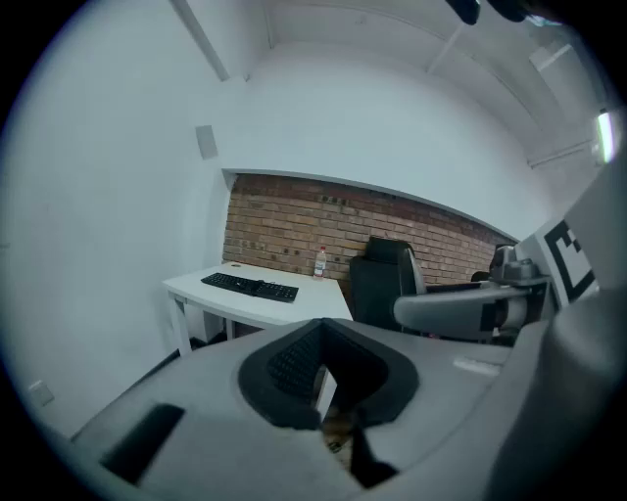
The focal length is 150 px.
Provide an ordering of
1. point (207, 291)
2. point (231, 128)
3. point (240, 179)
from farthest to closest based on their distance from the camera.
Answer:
1. point (240, 179)
2. point (231, 128)
3. point (207, 291)

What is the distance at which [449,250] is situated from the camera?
101.0cm

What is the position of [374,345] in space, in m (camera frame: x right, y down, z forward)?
(0.029, 0.047, 0.062)

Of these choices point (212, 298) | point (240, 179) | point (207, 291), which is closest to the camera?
point (212, 298)

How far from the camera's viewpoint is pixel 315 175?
34.70 inches

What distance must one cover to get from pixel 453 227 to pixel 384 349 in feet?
4.952

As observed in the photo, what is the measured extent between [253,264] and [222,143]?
91.0 centimetres

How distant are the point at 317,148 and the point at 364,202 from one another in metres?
0.488

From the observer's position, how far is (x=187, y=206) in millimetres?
783

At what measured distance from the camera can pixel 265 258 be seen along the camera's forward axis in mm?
1040

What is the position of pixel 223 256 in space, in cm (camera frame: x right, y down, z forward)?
(-71.9, 5.9, 104.5)

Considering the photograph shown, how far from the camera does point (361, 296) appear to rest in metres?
0.818

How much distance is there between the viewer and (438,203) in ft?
2.798

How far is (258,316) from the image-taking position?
44.7 centimetres

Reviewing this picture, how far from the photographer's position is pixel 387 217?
1.013 metres

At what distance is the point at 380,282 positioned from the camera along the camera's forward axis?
33.64 inches

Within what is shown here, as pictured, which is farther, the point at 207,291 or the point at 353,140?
the point at 353,140

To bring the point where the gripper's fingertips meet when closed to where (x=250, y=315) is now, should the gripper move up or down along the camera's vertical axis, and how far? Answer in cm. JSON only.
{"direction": "down", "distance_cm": 16.9}

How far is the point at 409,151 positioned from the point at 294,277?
1.151 metres

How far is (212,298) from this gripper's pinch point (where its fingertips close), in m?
0.546

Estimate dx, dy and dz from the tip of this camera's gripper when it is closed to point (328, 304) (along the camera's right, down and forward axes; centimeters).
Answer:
(4.6, 18.6, 50.2)

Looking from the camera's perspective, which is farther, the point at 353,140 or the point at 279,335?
the point at 353,140

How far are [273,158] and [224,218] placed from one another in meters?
0.581

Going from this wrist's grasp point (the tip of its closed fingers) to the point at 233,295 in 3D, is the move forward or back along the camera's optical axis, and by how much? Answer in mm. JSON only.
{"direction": "forward", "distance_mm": 428}

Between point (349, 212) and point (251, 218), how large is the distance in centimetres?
71.5

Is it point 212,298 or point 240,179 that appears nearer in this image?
point 212,298

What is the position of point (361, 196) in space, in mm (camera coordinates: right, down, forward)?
(331, -385, 1008)
